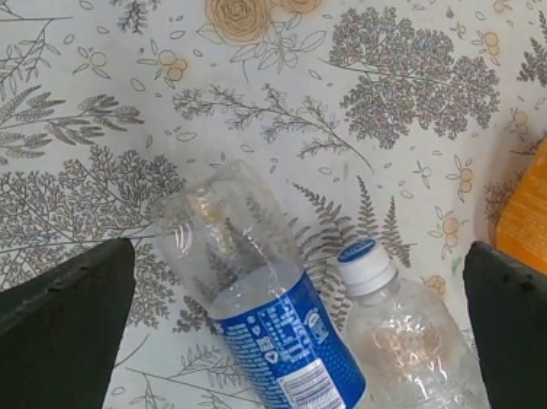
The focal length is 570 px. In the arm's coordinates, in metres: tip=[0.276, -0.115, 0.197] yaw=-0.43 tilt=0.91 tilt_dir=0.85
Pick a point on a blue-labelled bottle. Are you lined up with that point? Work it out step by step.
Blue-labelled bottle: at (224, 235)
Where the gripper would land if lowered vertically: (196, 215)
Error right in the picture: about 0.015 m
Error up in the picture: about -0.011 m
Picture right, in the arm's axes = (cos(yaw), sin(yaw)) = (cos(-0.43), sin(-0.43)) = (0.909, -0.417)
Picture up, in the arm's axes = (-sin(yaw), cos(yaw)) = (0.417, 0.909)
Move = error right * picture right + error up * picture up = 0.015 * (0.909, -0.417) + (-0.011) * (0.417, 0.909) = (0.009, -0.016) m
Target = tip + move = (0.276, -0.115) + (0.009, -0.016) = (0.285, -0.131) m
Distance to move = sqrt(0.009^2 + (-0.016)^2) = 0.018 m
Lined up (within 0.02 m)? 0.018 < 0.02, so yes
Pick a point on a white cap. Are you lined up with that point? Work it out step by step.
White cap: at (366, 267)
Where the gripper would land if lowered vertically: (196, 215)
Error right in the picture: about 0.093 m
Error up in the picture: about -0.029 m
Picture right, in the arm's axes = (cos(yaw), sin(yaw)) = (cos(-0.43), sin(-0.43)) = (0.909, -0.417)
Picture up, in the arm's axes = (-sin(yaw), cos(yaw)) = (0.417, 0.909)
Move = error right * picture right + error up * picture up = 0.093 * (0.909, -0.417) + (-0.029) * (0.417, 0.909) = (0.072, -0.065) m
Target = tip + move = (0.276, -0.115) + (0.072, -0.065) = (0.348, -0.180) m
Distance to move = sqrt(0.072^2 + (-0.065)^2) = 0.097 m
Lined up (within 0.02 m)? 0.097 >= 0.02, so no
